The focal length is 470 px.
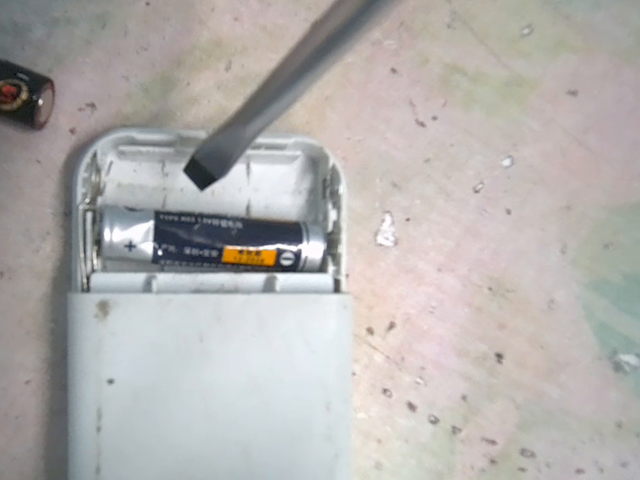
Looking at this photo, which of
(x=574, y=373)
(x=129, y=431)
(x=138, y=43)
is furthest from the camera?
(x=574, y=373)

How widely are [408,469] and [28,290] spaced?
92 millimetres

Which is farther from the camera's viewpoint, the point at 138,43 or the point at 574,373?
the point at 574,373

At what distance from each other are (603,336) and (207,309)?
94 millimetres

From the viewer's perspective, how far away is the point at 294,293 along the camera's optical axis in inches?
3.44

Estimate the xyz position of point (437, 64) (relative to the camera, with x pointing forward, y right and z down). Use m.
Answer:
(0.117, 0.024, -0.036)

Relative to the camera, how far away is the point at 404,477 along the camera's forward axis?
0.109 meters

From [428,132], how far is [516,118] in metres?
0.021

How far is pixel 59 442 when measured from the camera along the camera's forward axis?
0.282 ft

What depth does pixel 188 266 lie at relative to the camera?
0.094 meters

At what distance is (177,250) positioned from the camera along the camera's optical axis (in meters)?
0.084

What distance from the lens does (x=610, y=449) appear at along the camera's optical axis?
124mm

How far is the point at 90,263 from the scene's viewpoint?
82 mm

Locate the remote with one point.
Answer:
[210,422]

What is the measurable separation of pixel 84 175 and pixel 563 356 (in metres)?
0.113

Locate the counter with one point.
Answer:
[567, 184]

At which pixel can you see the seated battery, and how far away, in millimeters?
[210, 248], 86 millimeters

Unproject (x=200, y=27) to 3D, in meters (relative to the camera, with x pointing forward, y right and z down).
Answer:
(0.101, -0.027, -0.043)

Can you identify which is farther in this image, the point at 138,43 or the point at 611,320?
the point at 611,320

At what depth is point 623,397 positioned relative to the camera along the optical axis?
126 mm
